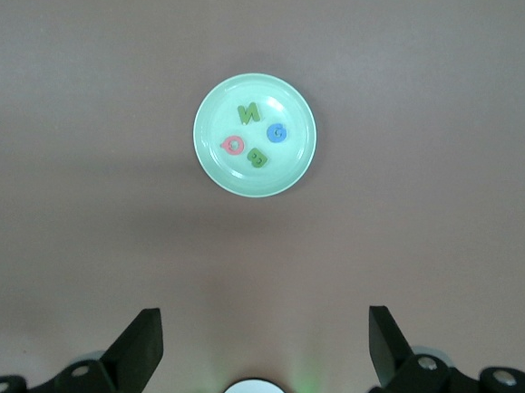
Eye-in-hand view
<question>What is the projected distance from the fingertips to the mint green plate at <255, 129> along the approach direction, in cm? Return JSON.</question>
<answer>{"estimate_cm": 43}</answer>
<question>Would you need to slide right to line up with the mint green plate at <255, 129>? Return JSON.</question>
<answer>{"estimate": false}</answer>
